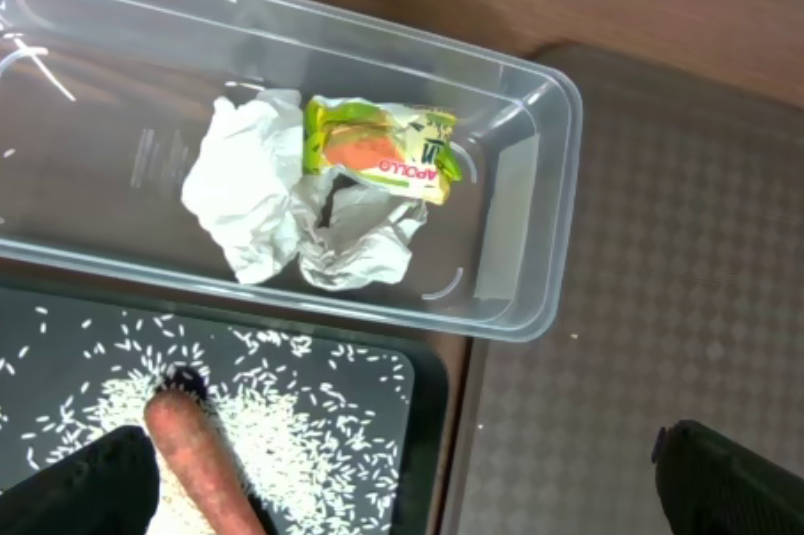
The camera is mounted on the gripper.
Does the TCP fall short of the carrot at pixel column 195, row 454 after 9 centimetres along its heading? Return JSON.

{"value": true}

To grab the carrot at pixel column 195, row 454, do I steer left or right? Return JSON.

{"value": "left"}

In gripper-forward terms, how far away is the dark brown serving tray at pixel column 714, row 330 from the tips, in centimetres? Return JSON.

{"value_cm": 25.8}

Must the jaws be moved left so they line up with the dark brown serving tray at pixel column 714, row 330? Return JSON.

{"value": false}

